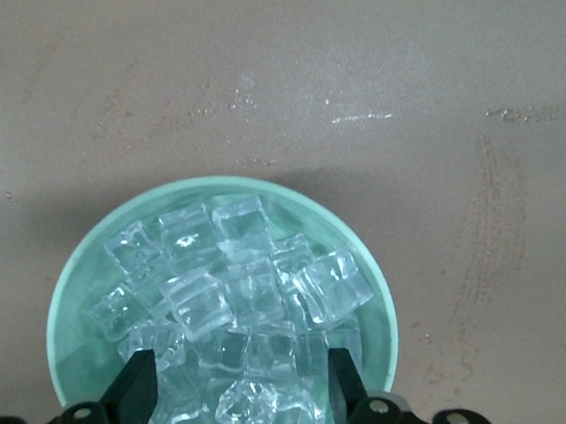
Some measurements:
Find any ice and give the pixel.
=> 226,312
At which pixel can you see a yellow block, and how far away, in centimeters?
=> I'd need a view that shows the yellow block, and this one doesn't.
depth of the spot at pixel 16,121
Round it.
=> ~19 centimeters
